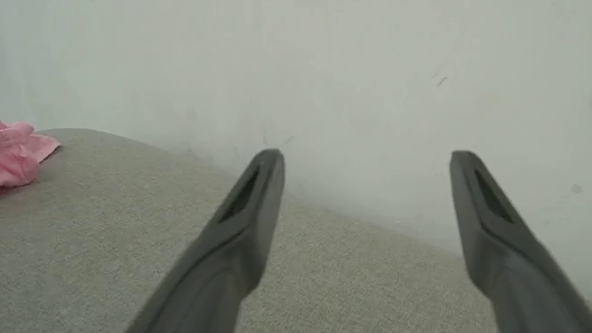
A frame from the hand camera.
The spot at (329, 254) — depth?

36.7 cm

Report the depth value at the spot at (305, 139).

56.8 cm

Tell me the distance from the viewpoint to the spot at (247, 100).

60.0 cm

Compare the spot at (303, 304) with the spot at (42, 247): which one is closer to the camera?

The spot at (303, 304)

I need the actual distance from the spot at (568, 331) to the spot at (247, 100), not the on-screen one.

56.2 cm

